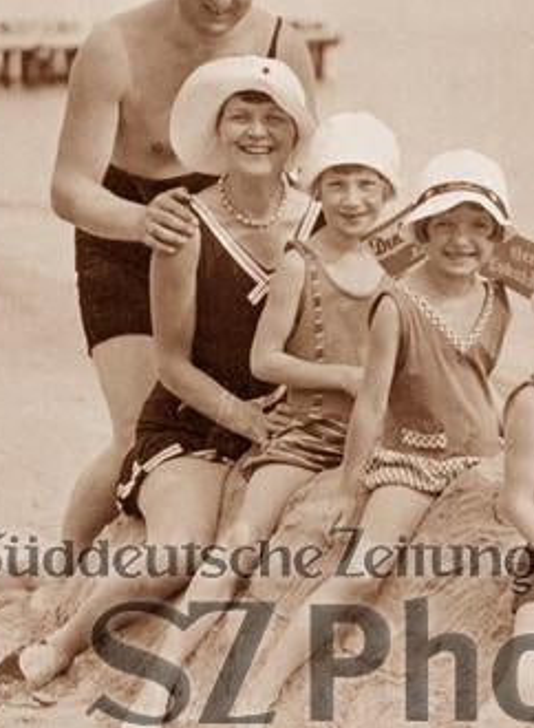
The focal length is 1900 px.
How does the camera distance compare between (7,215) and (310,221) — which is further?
(7,215)

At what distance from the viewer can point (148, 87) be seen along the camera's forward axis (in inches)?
174

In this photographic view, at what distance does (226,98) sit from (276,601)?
42.6 inches

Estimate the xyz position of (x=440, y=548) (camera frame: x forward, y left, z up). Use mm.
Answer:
(3836, -350, -371)

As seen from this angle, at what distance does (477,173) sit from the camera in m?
3.69

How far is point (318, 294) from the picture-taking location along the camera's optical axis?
393 centimetres

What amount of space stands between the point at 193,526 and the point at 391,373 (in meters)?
0.71

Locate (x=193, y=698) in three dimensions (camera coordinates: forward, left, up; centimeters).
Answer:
(408, 16, -71)

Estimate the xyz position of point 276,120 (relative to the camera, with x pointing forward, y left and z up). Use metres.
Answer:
(4.07, -0.02, 0.52)

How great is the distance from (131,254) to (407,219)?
2.92ft

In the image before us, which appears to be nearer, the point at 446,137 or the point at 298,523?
the point at 298,523

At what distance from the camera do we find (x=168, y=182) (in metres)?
4.55

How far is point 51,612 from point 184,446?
0.65 meters

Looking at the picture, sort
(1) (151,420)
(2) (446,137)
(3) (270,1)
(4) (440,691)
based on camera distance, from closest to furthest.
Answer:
(4) (440,691)
(1) (151,420)
(2) (446,137)
(3) (270,1)

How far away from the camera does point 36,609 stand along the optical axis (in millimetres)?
4849

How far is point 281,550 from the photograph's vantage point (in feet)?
13.4

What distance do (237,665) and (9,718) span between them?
24.0 inches

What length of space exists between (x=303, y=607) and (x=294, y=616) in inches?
2.5

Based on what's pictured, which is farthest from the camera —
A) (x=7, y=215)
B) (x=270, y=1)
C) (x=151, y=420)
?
(x=270, y=1)

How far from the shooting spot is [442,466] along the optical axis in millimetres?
3835

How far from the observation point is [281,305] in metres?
3.92

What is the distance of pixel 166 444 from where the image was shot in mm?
4343
